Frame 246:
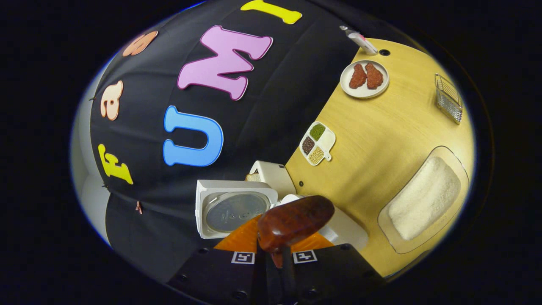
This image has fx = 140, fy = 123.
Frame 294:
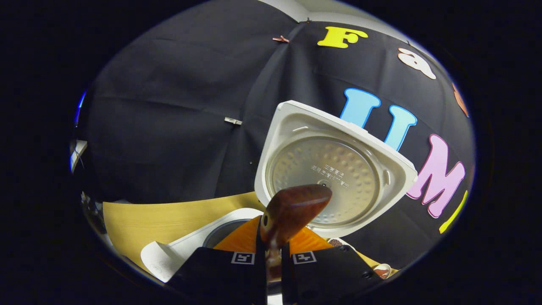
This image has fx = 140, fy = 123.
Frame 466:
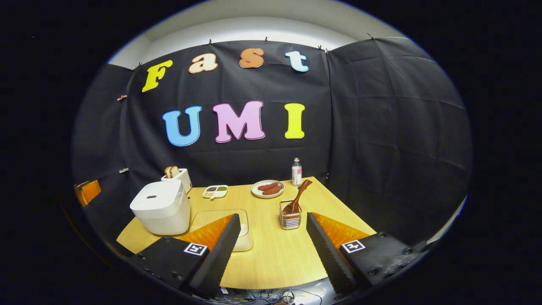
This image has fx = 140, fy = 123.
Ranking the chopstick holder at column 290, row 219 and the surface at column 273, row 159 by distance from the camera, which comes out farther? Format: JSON {"estimate": "surface at column 273, row 159"}
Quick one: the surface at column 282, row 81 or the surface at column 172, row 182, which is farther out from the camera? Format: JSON {"estimate": "surface at column 282, row 81"}
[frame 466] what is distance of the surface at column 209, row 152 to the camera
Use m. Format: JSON {"estimate_m": 0.906}
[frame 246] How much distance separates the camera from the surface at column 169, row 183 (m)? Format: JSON {"estimate_m": 0.644}
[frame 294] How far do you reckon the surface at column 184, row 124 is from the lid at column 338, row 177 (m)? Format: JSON {"estimate_m": 0.911}
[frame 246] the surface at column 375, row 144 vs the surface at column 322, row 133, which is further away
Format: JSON {"estimate": "surface at column 322, row 133"}
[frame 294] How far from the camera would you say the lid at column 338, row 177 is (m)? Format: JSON {"estimate_m": 0.177}
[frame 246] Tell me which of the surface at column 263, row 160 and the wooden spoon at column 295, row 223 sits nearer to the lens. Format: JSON {"estimate": "wooden spoon at column 295, row 223"}
